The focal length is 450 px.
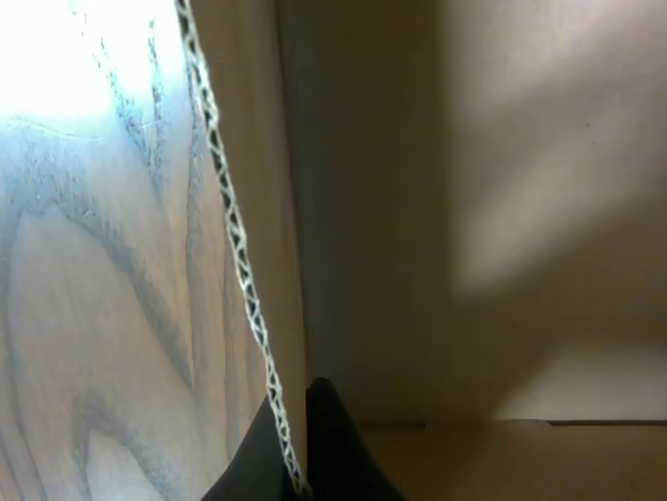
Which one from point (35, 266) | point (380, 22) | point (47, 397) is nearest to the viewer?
point (380, 22)

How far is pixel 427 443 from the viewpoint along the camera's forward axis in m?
0.167

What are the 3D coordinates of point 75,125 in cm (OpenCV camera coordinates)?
(-8.0, -3.9, 13.4)

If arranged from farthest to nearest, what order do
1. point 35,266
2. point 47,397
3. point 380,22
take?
point 47,397, point 35,266, point 380,22

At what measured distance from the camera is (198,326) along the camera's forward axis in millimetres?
162

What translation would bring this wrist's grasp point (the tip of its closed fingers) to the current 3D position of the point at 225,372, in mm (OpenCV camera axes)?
(-34, 12, 76)

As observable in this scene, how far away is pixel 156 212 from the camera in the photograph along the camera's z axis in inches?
5.70

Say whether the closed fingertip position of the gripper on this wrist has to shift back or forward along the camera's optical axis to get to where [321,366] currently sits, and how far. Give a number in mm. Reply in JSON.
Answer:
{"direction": "forward", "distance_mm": 72}

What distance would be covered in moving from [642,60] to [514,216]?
52mm

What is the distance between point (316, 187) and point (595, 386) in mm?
123

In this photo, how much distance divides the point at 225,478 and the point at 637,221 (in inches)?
5.63

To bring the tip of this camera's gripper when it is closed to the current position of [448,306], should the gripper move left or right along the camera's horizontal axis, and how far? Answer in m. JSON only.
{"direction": "right", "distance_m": 0.046}

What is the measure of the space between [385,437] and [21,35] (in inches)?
7.02

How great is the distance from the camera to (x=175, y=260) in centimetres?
15.2

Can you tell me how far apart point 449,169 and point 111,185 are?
0.107m

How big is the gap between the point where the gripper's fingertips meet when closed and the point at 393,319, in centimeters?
7.1

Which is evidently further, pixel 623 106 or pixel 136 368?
pixel 136 368

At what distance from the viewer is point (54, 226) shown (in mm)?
147

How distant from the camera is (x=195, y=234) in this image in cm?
14.8

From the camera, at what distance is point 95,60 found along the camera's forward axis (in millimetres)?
127

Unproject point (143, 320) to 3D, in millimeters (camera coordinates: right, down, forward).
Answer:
(-70, 26, 162)

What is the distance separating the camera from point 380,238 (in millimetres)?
148

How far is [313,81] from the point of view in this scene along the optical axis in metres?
0.130

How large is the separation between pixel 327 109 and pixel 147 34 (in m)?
0.055

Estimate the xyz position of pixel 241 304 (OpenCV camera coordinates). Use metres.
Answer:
(-0.033, 0.019, 0.158)

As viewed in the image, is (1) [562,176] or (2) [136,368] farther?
(2) [136,368]

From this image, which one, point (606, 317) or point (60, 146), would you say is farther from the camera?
point (606, 317)
